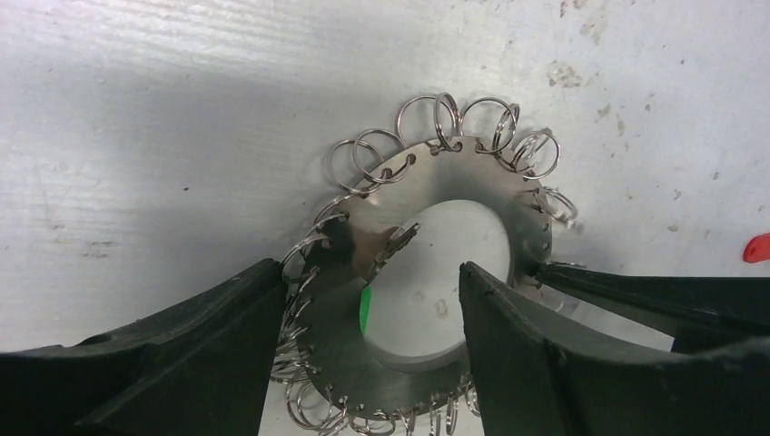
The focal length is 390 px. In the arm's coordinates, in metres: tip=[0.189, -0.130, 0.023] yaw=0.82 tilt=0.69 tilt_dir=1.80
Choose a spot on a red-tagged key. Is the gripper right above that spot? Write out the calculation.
Red-tagged key: at (757, 249)
Where the gripper would land: (354, 252)
Error right in the picture ≈ 0.334 m
Error up in the picture ≈ -0.054 m
Picture right, in the arm's axes = (cos(yaw), sin(yaw)) = (cos(0.82), sin(0.82)) = (0.682, 0.731)
Picture up, in the arm's axes = (-sin(yaw), cos(yaw)) = (-0.731, 0.682)
Move = error right × picture right + error up × picture up = 0.334 × (0.682, 0.731) + (-0.054) × (-0.731, 0.682) = (0.267, 0.207) m
New position = tip + move = (0.189, -0.130) + (0.267, 0.207) = (0.456, 0.077) m
Length of the move = √(0.267² + 0.207²) = 0.338 m
Lined up (within 0.02 m)? 0.338 ≥ 0.02, so no
